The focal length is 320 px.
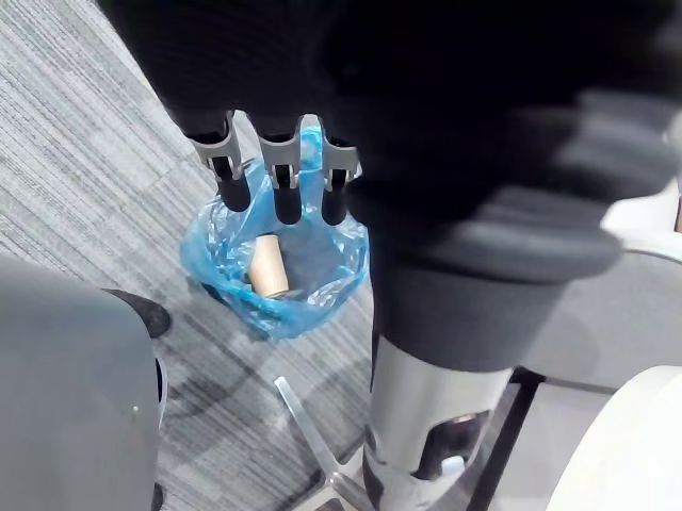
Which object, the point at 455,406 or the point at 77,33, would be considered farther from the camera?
the point at 77,33

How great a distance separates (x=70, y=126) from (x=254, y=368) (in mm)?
501

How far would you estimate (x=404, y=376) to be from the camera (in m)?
0.08

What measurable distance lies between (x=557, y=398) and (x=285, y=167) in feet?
3.65

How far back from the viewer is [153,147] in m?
0.55

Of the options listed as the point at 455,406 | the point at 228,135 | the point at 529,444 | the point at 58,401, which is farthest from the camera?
the point at 529,444

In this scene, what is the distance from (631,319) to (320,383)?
1.860ft

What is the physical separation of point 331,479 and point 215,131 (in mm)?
683

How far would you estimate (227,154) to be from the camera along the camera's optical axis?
13.5cm

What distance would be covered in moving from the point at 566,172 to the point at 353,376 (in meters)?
0.73

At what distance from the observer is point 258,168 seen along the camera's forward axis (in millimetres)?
394

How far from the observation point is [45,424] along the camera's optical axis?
138 mm

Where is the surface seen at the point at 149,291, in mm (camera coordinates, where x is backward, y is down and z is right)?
(-537, 44, -333)

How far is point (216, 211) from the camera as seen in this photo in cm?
37.4

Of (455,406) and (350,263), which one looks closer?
(455,406)

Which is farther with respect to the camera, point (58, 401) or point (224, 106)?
point (58, 401)

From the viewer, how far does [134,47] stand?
66 mm

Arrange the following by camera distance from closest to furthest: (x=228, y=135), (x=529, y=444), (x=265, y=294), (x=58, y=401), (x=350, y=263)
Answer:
(x=228, y=135), (x=58, y=401), (x=350, y=263), (x=265, y=294), (x=529, y=444)

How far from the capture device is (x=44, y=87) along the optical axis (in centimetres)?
48.0

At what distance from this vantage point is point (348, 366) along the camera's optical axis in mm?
729

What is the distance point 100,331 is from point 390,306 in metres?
0.20

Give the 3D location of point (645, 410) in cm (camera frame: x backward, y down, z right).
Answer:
(-20.1, 9.3, 18.9)

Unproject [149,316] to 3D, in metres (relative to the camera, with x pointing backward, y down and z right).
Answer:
(-0.508, 0.082, -0.315)
